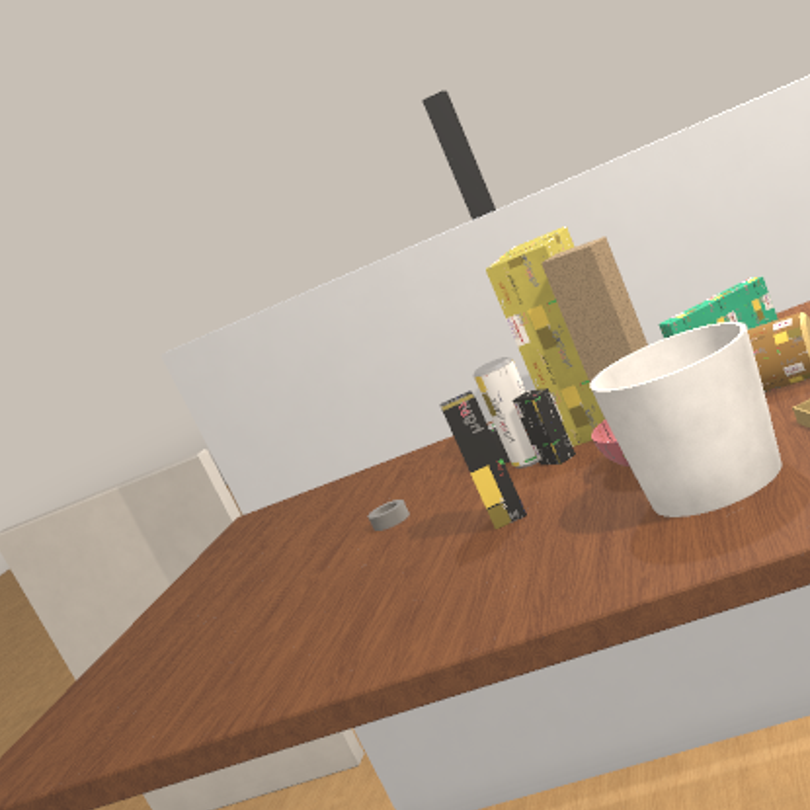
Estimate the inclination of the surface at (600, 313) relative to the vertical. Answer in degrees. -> 0°.
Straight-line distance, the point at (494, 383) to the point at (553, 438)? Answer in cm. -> 10 centimeters.
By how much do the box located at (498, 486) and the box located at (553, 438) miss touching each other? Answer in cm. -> 11 centimeters.
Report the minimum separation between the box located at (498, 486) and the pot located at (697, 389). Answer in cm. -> 16 centimeters.
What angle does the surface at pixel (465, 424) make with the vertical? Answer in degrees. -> 0°.
